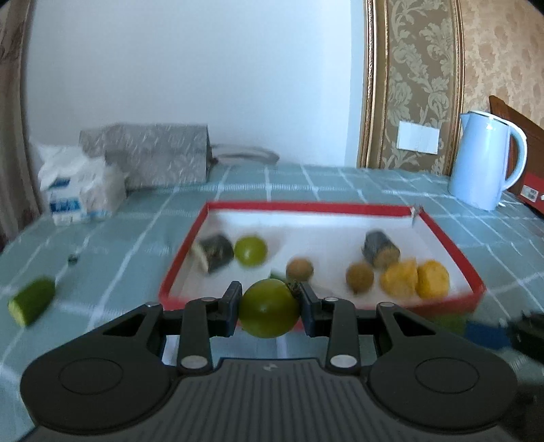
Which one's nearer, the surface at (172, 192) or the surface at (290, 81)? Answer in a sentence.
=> The surface at (172, 192) is closest.
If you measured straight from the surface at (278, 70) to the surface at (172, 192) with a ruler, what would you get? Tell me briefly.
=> Just about 19.6 inches.
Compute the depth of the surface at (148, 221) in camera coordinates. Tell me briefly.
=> 14.3 inches.
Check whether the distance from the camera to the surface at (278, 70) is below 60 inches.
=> Yes
